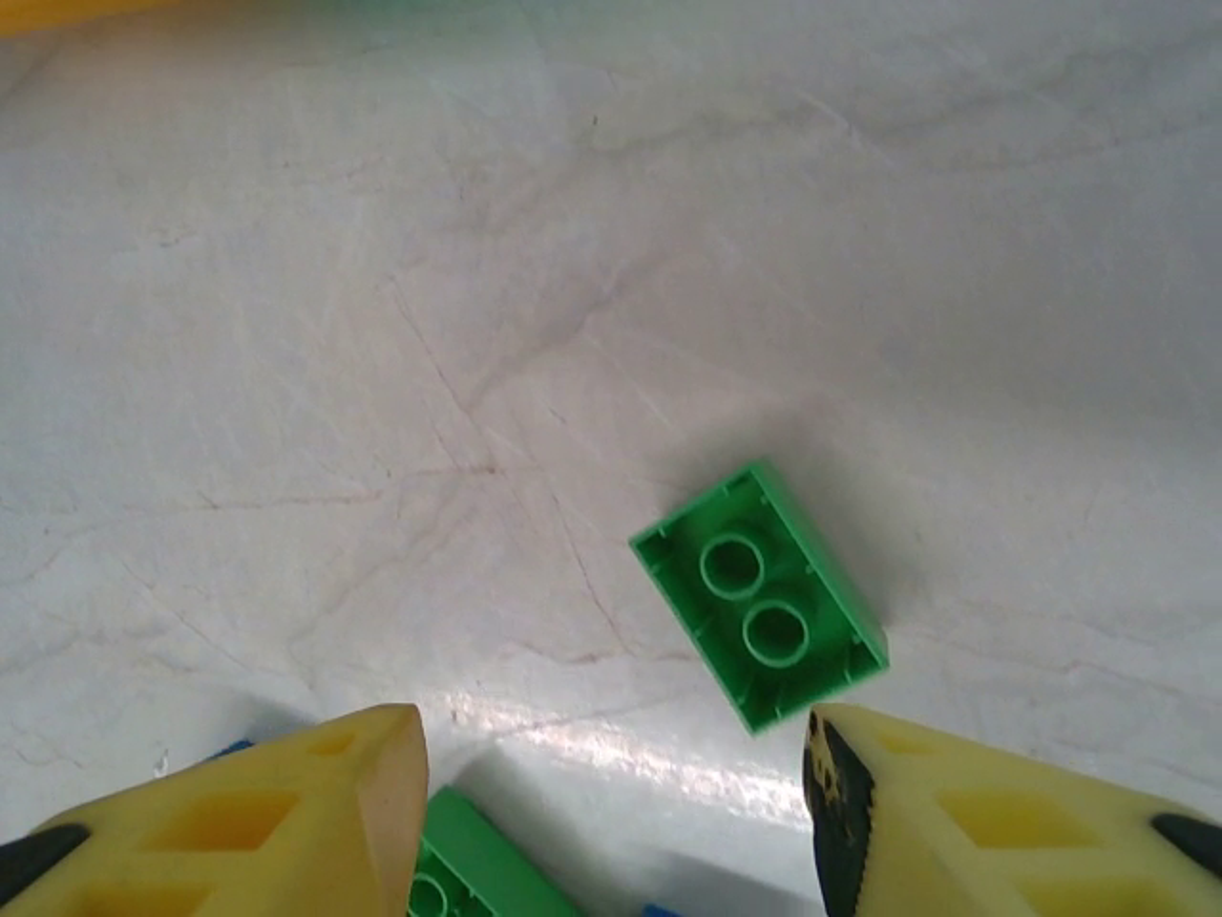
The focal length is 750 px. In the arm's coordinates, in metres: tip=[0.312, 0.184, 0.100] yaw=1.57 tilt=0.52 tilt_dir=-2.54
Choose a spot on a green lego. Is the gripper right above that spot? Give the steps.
Green lego: pixel (757, 591)
Going straight down, the gripper lands at: (715, 614)
Gap right in the picture ≈ 0.009 m
Gap up in the picture ≈ 0.005 m
Picture right, in the arm's axes = (cos(yaw), sin(yaw)) = (cos(1.57), sin(1.57)) = (0.001, 1.000)
Picture up, in the arm's axes = (-sin(yaw), cos(yaw)) = (-1.000, 0.001)
Move = gap right × picture right + gap up × picture up = 0.009 × (0.001, 1.000) + 0.005 × (-1.000, 0.001) = (-0.005, 0.009) m
Goal = tip + move = (0.312, 0.184) + (-0.005, 0.009) = (0.307, 0.193) m
Length of the move = √((-0.005)² + 0.009²) = 0.010 m
Lined up (within 0.02 m)? 0.010 < 0.02, so yes
